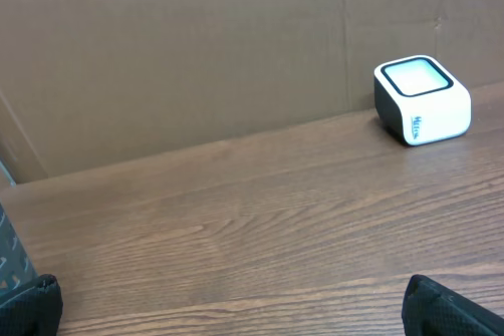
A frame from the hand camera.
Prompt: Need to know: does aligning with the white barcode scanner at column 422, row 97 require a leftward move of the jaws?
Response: no

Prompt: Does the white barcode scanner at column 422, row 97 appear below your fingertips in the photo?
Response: No.

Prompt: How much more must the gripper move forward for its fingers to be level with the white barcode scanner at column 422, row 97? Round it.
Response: Something like 36 cm.

